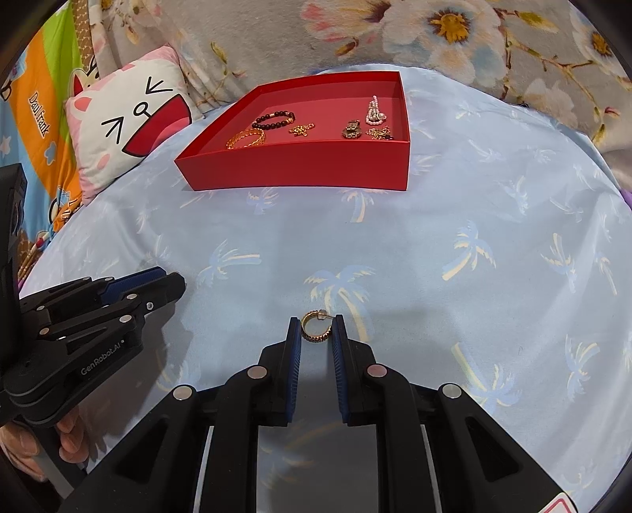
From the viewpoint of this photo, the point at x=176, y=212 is 0.236 meters away.
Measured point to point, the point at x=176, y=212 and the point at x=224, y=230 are 0.092 meters apart.
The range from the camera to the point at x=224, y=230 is 0.197 meters.
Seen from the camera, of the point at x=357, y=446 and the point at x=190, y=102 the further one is the point at x=190, y=102.
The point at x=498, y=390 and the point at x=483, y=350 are 0.025 meters apart.
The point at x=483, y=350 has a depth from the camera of 0.103 meters.
